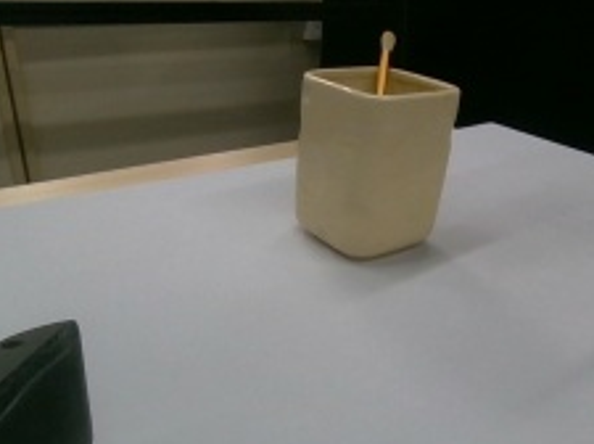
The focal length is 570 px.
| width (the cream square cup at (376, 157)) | 9.6 cm |
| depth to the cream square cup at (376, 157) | 34.5 cm |
